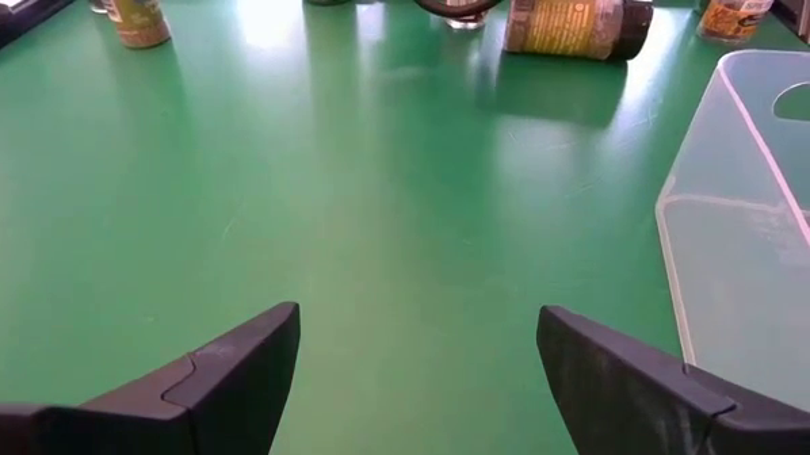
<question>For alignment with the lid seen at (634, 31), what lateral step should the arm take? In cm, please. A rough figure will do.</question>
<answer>18 to the right</answer>
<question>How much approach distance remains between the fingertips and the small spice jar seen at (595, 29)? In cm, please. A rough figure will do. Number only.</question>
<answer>28</answer>
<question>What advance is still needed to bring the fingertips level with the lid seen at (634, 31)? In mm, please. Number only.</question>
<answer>270</answer>
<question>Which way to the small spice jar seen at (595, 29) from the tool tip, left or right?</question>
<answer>right</answer>
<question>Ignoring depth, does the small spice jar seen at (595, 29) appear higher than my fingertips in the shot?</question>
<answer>yes</answer>
